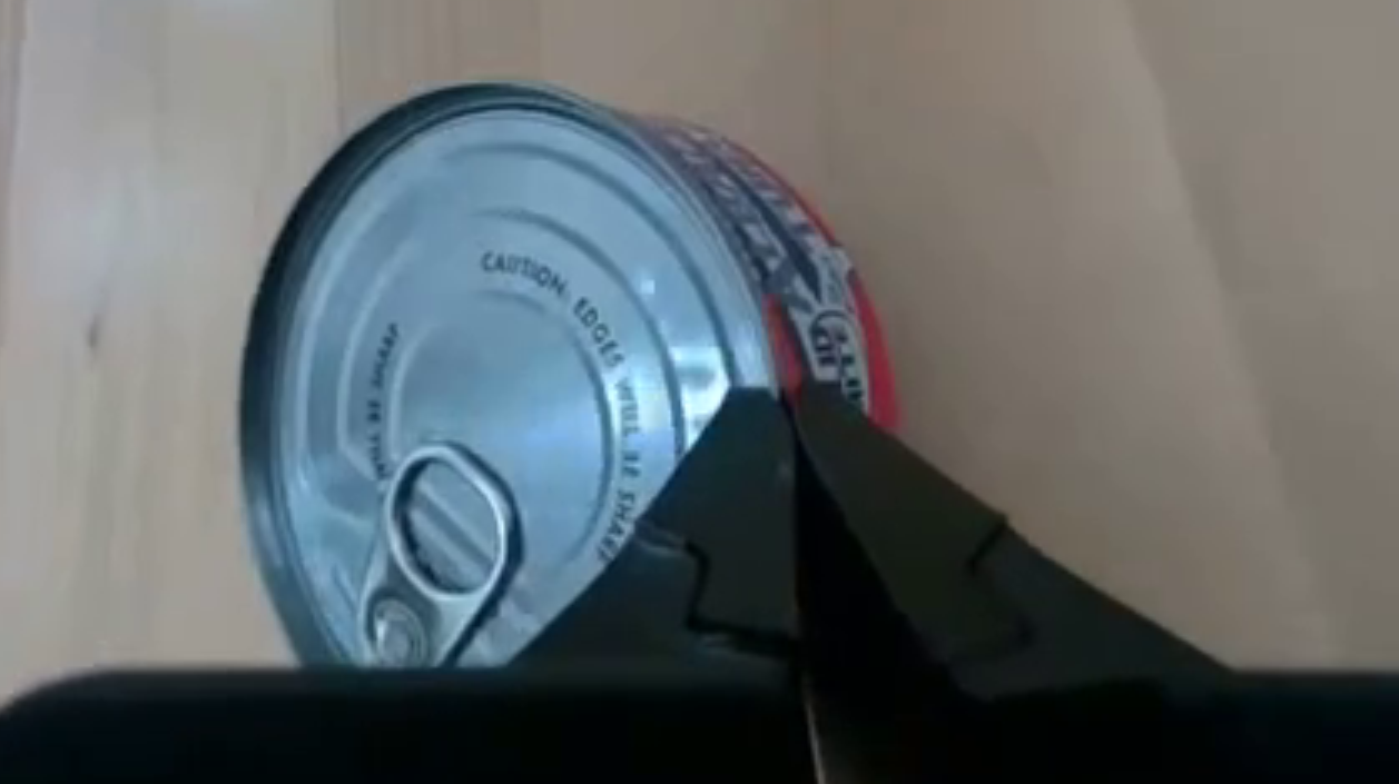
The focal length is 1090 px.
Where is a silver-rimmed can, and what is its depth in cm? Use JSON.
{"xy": [552, 268], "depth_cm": 12.3}
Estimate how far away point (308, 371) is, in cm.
13.9
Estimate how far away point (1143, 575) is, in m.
0.135
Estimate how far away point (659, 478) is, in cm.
11.5
